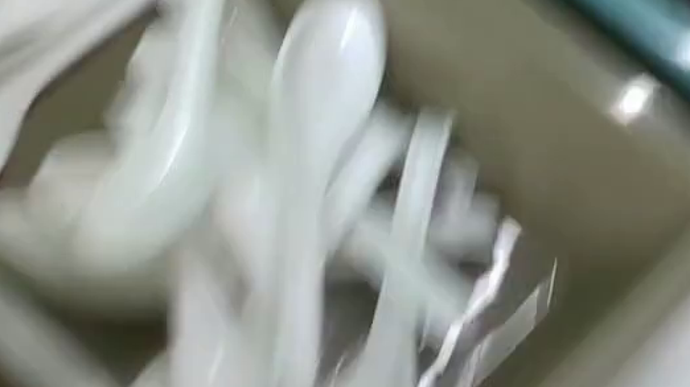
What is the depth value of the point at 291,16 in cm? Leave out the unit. 44.5
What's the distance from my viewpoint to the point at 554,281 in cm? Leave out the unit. 40.7
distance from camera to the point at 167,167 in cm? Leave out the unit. 41.8
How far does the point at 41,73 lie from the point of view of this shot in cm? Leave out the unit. 42.8
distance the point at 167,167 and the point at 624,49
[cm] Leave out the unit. 16.0
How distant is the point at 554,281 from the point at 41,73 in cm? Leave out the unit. 19.1
